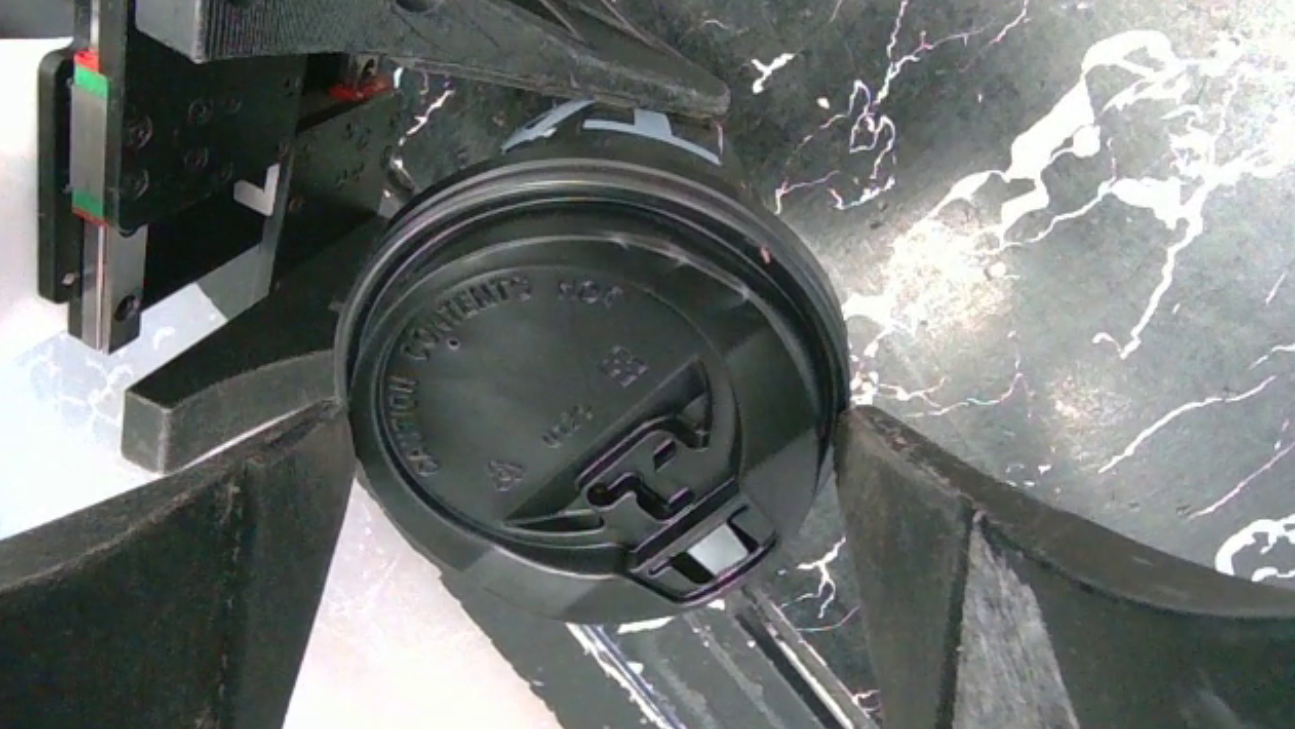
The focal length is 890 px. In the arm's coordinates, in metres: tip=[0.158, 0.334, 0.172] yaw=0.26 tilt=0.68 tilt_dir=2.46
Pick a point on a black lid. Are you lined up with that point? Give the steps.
Black lid: pixel (594, 331)
Spot straight below the gripper: (588, 420)
Error right in the image ≈ 0.005 m
Error up in the image ≈ 0.019 m
Image right, in the arm's axes = (cos(yaw), sin(yaw)) = (cos(0.26), sin(0.26)) = (0.966, 0.257)
Image up, in the arm's axes = (-sin(yaw), cos(yaw)) = (-0.257, 0.966)
Move = error right · image right + error up · image up = 0.005 · (0.966, 0.257) + 0.019 · (-0.257, 0.966) = (0.000, 0.020) m
Goal = tip + move = (0.158, 0.334) + (0.000, 0.020) = (0.158, 0.354) m
Distance to move = √(0.000² + 0.020²) = 0.02000 m
Lined up (within 0.02 m)? 0.02000 ≥ 0.02, so no
